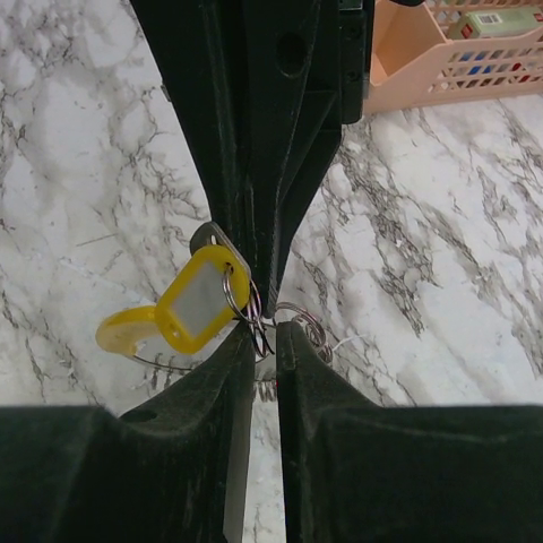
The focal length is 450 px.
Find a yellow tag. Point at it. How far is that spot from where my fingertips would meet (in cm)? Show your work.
Where the fingertips would meet: at (266, 328), depth ≈ 14.9 cm
Yellow tag: at (192, 310), depth ≈ 14.4 cm
Forward = object depth − fingertip depth = 14.4 − 14.9 = -0.5 cm
Right of the fingertips ≈ -2.4 cm
Down from the fingertips ≈ -0.6 cm
Distance = √(forward² + right² + down²) = √((-0.5)² + (-2.4)² + (-0.6)²) = 2.5 cm
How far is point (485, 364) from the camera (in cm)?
39.9
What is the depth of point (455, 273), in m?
0.428
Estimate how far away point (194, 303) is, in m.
0.143
